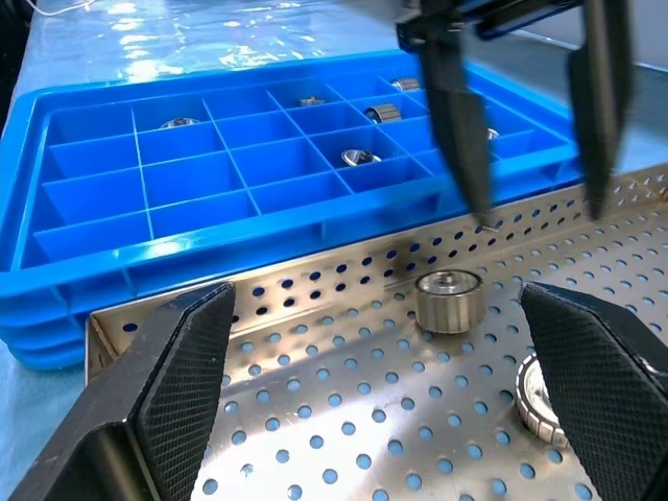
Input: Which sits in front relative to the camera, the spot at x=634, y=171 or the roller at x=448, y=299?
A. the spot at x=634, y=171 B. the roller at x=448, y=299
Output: B. the roller at x=448, y=299
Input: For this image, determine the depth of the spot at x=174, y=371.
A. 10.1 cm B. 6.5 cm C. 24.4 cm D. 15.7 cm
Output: B. 6.5 cm
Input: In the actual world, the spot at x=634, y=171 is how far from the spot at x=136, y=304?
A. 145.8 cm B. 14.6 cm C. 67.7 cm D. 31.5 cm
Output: D. 31.5 cm
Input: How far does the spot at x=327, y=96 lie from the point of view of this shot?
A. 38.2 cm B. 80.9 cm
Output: A. 38.2 cm
